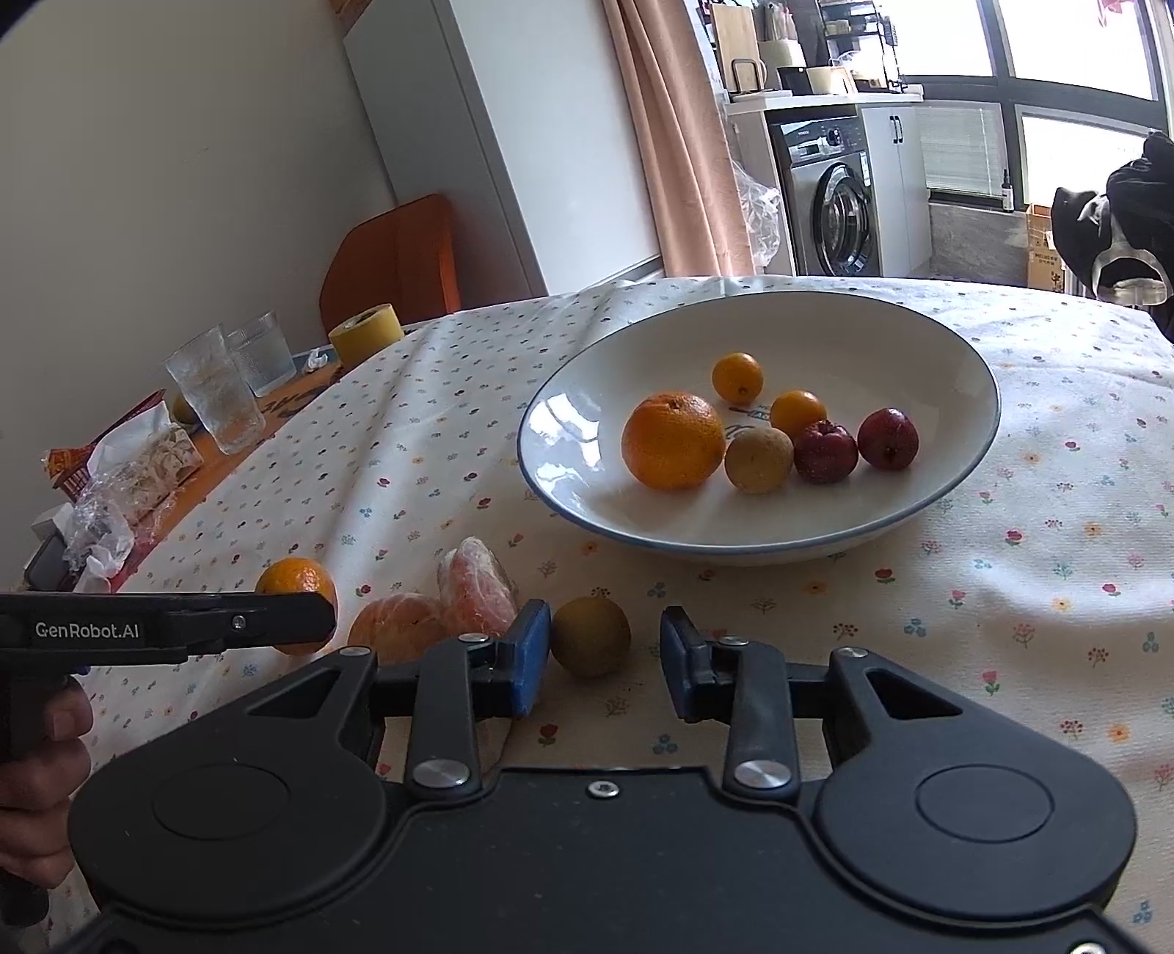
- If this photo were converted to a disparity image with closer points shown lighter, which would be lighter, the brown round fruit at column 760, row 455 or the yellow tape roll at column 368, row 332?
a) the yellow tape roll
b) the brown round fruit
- b)
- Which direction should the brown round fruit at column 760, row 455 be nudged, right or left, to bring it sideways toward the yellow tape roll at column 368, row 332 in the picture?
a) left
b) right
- a)
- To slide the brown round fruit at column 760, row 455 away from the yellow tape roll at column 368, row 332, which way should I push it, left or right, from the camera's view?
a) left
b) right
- b)
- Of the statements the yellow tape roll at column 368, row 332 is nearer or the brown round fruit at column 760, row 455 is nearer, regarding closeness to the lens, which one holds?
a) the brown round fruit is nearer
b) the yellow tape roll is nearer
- a)
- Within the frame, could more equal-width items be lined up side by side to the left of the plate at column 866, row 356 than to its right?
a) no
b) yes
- b)
